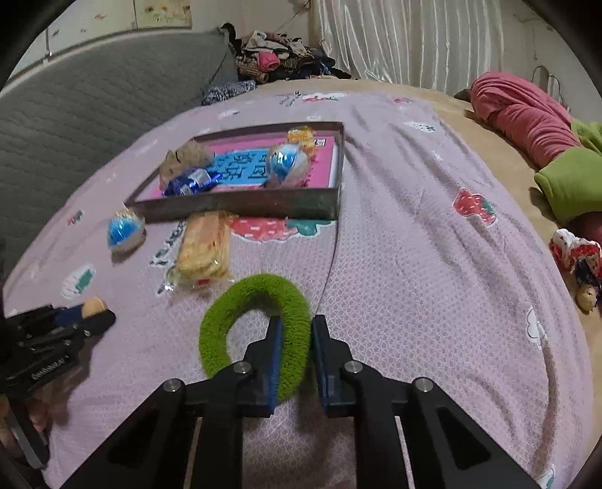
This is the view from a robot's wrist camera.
3D dist point (x=193, y=400) to point (x=436, y=219) (cm)	24
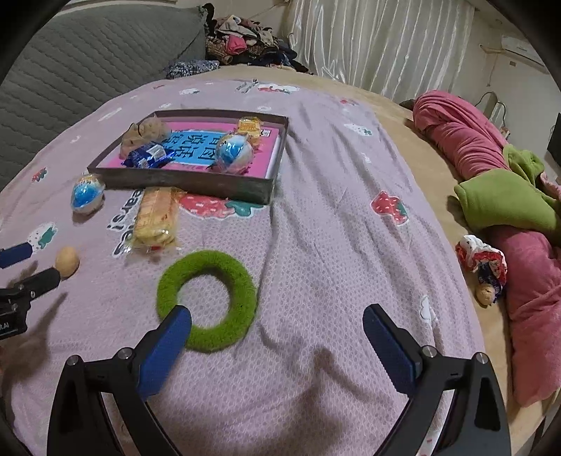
3D dist point (x=341, y=297) to point (x=381, y=265) (cm)	6
